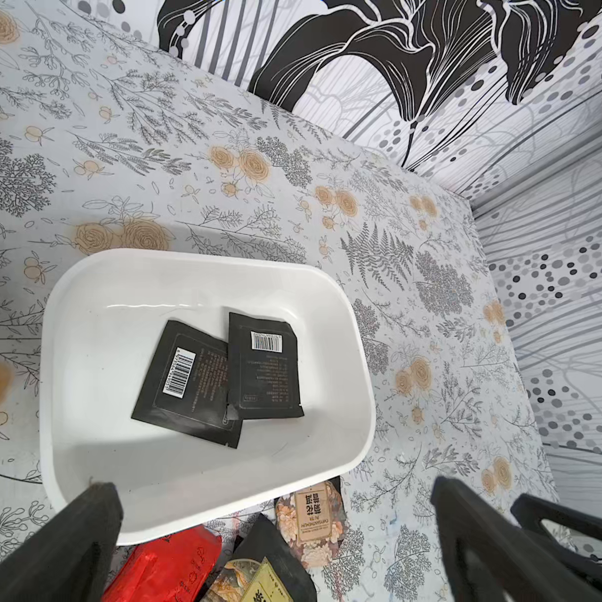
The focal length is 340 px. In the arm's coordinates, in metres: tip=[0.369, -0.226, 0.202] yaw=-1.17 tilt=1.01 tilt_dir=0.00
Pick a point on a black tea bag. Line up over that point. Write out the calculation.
Black tea bag: pixel (181, 402)
Spot straight below the gripper: (132, 478)
Gap right in the picture: about 0.028 m
Gap up in the picture: about 0.051 m
Picture right, in the arm's axes = (cos(yaw), sin(yaw)) = (cos(-1.17), sin(-1.17)) = (0.390, -0.921)
Picture up, in the arm's axes = (-sin(yaw), cos(yaw)) = (0.921, 0.390)
Move = gap right * picture right + gap up * picture up = 0.028 * (0.390, -0.921) + 0.051 * (0.921, 0.390) = (0.058, -0.006) m
Goal = tip + move = (0.369, -0.226) + (0.058, -0.006) = (0.427, -0.232) m
Length of the move = sqrt(0.058^2 + (-0.006)^2) = 0.058 m
Lined up to begin with (within 0.02 m)? 0.058 >= 0.02, so no
